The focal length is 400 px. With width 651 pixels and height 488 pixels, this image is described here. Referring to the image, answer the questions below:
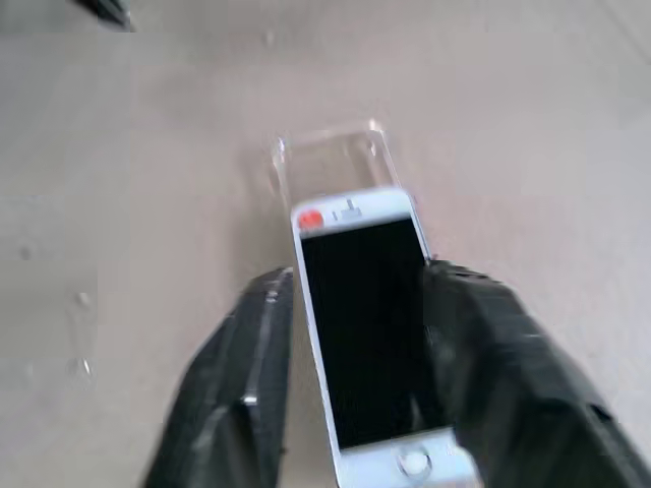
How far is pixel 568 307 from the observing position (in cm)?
16.4

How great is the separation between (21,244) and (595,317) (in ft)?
0.865

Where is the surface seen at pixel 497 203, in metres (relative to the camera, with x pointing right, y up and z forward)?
(0.082, 0.019, 0.185)

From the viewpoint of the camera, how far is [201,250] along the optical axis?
188 millimetres

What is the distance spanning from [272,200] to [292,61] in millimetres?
94

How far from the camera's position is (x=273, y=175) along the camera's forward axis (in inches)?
7.97

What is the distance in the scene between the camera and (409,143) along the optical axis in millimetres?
202

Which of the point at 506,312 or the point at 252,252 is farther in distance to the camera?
the point at 252,252

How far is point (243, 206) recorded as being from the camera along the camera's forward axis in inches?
7.72

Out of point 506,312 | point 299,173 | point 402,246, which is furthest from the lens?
point 299,173

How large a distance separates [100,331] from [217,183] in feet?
0.285

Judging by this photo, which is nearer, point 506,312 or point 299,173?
point 506,312

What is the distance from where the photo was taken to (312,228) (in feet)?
0.541

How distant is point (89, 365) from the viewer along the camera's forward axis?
0.168 meters

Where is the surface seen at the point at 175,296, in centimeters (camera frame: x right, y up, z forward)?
(-6.4, -2.3, 17.8)

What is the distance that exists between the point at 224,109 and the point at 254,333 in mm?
184

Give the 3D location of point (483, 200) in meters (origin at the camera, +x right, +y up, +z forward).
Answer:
(0.076, 0.020, 0.187)

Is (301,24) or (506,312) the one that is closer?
(506,312)

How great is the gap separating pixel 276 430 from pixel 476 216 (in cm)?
14.4

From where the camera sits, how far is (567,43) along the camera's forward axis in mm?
226

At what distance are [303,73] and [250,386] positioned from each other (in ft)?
0.678

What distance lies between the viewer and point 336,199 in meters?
0.169

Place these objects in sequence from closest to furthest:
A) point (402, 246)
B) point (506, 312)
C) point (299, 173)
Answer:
point (506, 312), point (402, 246), point (299, 173)
